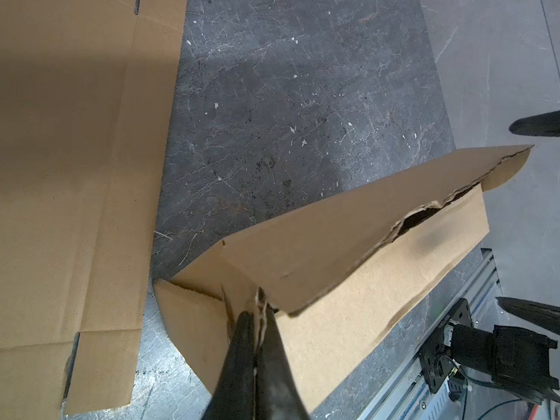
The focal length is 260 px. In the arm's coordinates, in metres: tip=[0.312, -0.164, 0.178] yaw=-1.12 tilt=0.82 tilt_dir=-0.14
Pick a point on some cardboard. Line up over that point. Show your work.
Cardboard: pixel (32, 72)
Where the gripper would land: (254, 330)
Gap right in the picture ≈ -0.107 m
Gap up in the picture ≈ 0.152 m
Picture right, in the arm's axes = (cos(yaw), sin(yaw)) = (cos(-1.12), sin(-1.12)) = (0.436, -0.900)
Picture up, in the arm's axes = (-sin(yaw), cos(yaw)) = (0.900, 0.436)
Move = gap right × picture right + gap up × picture up = -0.107 × (0.436, -0.900) + 0.152 × (0.900, 0.436) = (0.090, 0.163) m
Goal = tip + move = (0.312, -0.164) + (0.090, 0.163) = (0.402, -0.001) m
Distance to move = √(0.090² + 0.163²) = 0.186 m
Lined up already (within 0.02 m)? 0.186 ≥ 0.02, so no
